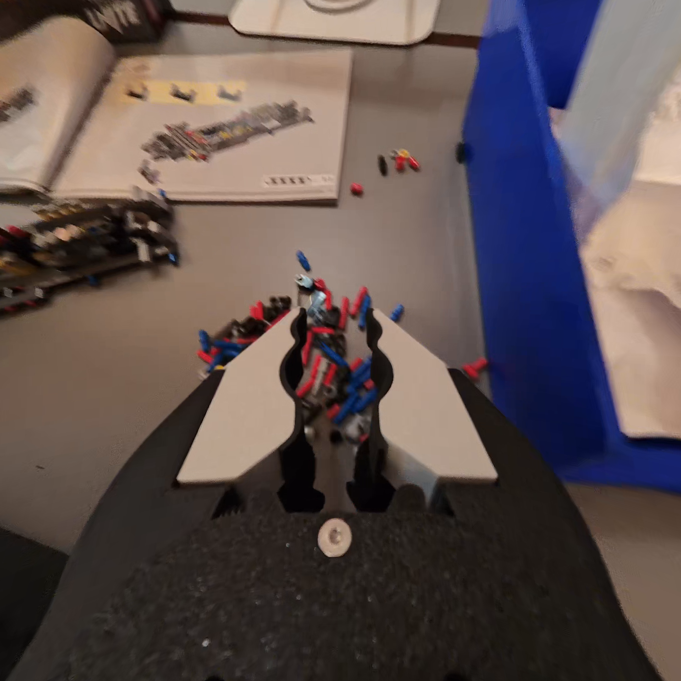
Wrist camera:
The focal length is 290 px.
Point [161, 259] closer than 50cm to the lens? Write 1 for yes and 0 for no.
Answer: 1
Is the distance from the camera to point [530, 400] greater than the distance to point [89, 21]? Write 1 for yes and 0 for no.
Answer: 0
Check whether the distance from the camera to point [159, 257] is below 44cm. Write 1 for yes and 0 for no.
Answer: 1
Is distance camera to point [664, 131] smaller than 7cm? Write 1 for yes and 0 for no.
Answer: 0
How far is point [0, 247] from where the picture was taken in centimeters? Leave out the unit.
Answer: 20.7
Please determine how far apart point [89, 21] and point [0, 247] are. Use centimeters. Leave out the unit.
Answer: 29.9
